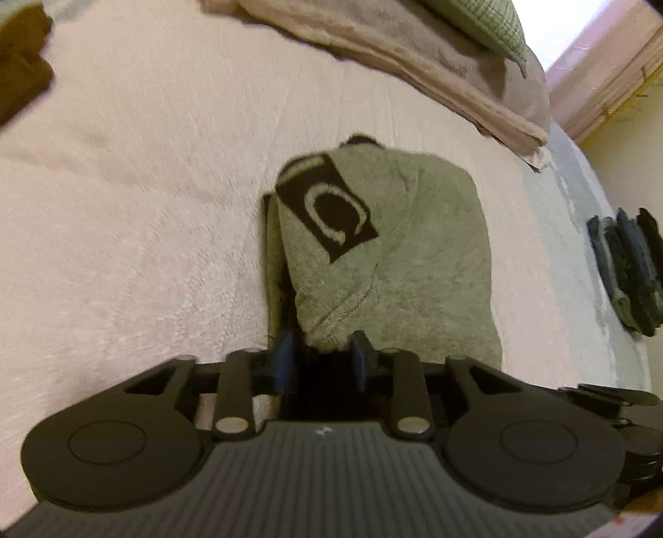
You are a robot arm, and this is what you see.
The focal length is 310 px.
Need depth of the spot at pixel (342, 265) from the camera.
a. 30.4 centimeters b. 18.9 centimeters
b
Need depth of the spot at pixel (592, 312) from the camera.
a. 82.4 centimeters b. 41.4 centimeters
b
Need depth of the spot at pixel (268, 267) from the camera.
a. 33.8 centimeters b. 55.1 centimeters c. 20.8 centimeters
c
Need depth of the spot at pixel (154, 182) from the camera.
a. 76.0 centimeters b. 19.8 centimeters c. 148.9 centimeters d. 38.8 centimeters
b
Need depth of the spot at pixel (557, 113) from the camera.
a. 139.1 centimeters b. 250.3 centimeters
a
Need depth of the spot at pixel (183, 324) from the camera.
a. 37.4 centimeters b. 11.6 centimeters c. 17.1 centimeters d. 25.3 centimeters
c
